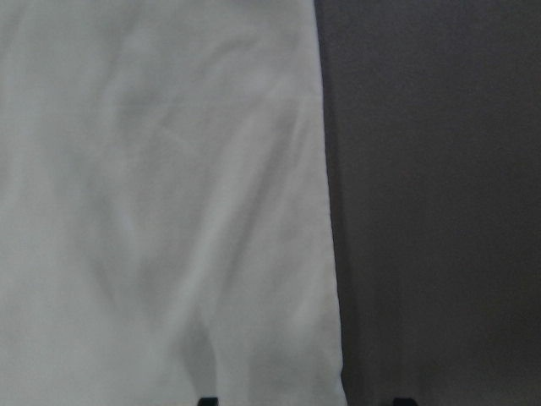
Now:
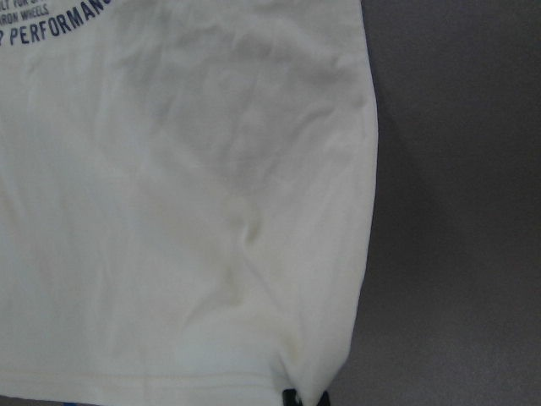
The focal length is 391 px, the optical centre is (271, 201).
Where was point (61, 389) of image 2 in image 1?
out of view
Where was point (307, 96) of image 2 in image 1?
[220, 16]
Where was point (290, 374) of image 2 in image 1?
out of view
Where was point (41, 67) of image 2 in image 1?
out of view
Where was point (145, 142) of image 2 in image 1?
out of view
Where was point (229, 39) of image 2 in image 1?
out of view
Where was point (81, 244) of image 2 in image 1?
out of view
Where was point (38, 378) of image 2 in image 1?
out of view
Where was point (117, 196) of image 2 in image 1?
out of view
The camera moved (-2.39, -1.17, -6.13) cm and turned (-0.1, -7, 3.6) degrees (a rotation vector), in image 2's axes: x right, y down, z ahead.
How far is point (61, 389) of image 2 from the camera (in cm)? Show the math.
In image 1: out of view, so can't triangulate
Estimated depth ≈ 25.7 cm
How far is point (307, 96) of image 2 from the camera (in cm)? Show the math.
In image 1: (220, 16)
Lens distortion: small
Without the rotation = (220, 16) rotated by (0.1, 7, -3.6) degrees = (257, 19)
Parallax in y = 19 - 96 = -77 px
Pixels from centre = 19 - 201 = -182 px
Depth = (focal length × move down - pixels from centre × move ahead) / parallax = (391 × (-1.17) - (-182) × (-6.13)) / (-77) = (-457.47 - 1115.66) / (-77) = -1573.13 / (-77) = 20.4 cm
